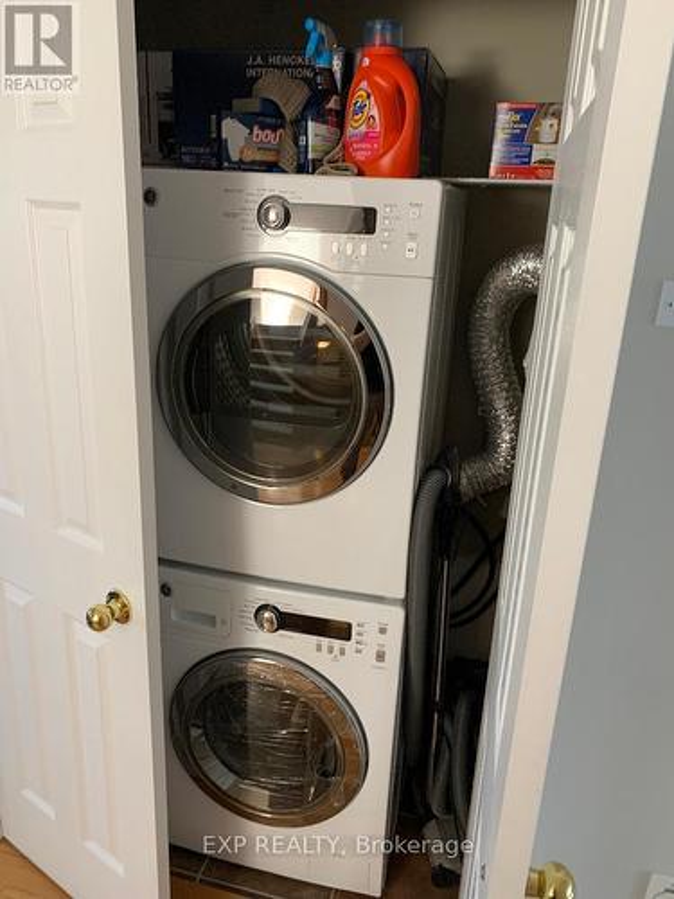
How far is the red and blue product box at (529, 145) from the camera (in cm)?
144.8
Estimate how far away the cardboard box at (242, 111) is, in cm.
147.3
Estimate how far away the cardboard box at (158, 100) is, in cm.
157.8
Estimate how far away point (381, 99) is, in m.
1.33
